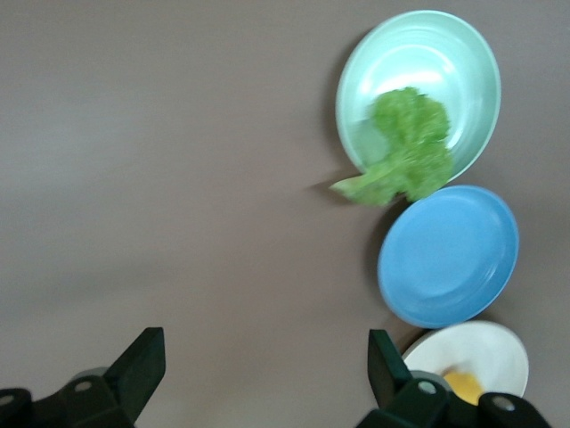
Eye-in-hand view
Gripper-to-lettuce at (404, 152) alignment offset, please.
A. right by 5.8 inches, then up by 4.7 inches B. left by 5.8 inches, then down by 4.7 inches C. right by 5.8 inches, then down by 4.7 inches D. left by 5.8 inches, then up by 4.7 inches
A
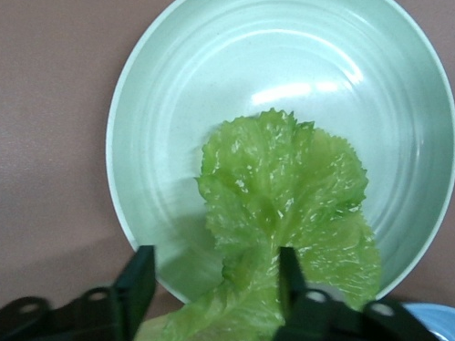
Gripper-to-lettuce at (284, 204) alignment offset, please.
A. left by 1.4 inches, then down by 1.1 inches B. right by 1.4 inches, then up by 1.1 inches C. right by 1.4 inches, then down by 1.1 inches D. left by 1.4 inches, then up by 1.1 inches
B
